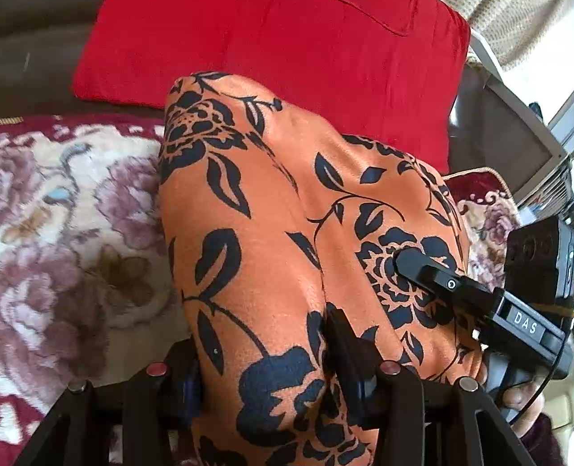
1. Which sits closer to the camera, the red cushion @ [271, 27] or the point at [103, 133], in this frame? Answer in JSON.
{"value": "point at [103, 133]"}
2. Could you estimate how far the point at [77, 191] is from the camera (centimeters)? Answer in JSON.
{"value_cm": 21.3}
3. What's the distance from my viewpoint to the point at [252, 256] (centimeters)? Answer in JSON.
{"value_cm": 9.6}
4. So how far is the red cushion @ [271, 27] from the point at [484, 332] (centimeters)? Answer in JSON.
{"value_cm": 51.0}
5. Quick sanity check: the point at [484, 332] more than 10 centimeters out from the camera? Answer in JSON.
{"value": true}
